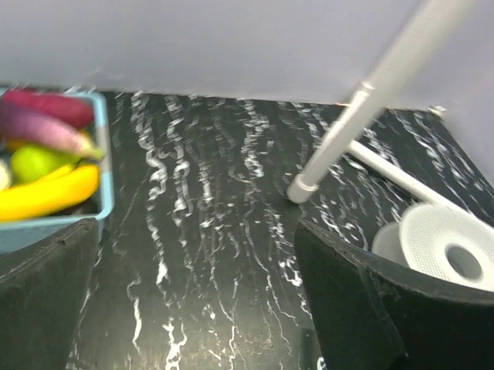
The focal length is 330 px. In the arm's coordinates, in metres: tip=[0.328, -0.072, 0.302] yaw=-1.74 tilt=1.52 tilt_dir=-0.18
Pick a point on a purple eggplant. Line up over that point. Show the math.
Purple eggplant: pixel (21, 123)
Going straight down, the gripper lands at: (138, 354)
Error right in the image ≈ -0.172 m
Error up in the image ≈ 0.222 m
Image right, in the arm's axes = (cos(yaw), sin(yaw)) = (cos(-1.74), sin(-1.74)) = (-0.168, -0.986)
Image up, in the arm's axes = (-sin(yaw), cos(yaw)) = (0.986, -0.168)
Move = error right * image right + error up * image up = -0.172 * (-0.168, -0.986) + 0.222 * (0.986, -0.168) = (0.248, 0.132) m
Goal = tip + move = (0.328, -0.072) + (0.248, 0.132) = (0.576, 0.060) m
Distance to move = sqrt(0.248^2 + 0.132^2) = 0.281 m
Lined up to begin with (within 0.02 m)? 0.281 >= 0.02, so no
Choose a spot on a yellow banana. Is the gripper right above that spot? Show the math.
Yellow banana: pixel (25, 199)
Going straight down, the gripper lands at: (138, 354)
Error right in the image ≈ -0.140 m
Error up in the image ≈ 0.125 m
Image right, in the arm's axes = (cos(yaw), sin(yaw)) = (cos(-1.74), sin(-1.74)) = (-0.168, -0.986)
Image up, in the arm's axes = (-sin(yaw), cos(yaw)) = (0.986, -0.168)
Move = error right * image right + error up * image up = -0.140 * (-0.168, -0.986) + 0.125 * (0.986, -0.168) = (0.147, 0.117) m
Goal = tip + move = (0.328, -0.072) + (0.147, 0.117) = (0.475, 0.045) m
Distance to move = sqrt(0.147^2 + 0.117^2) = 0.188 m
Lined up (within 0.02 m)? 0.188 >= 0.02, so no
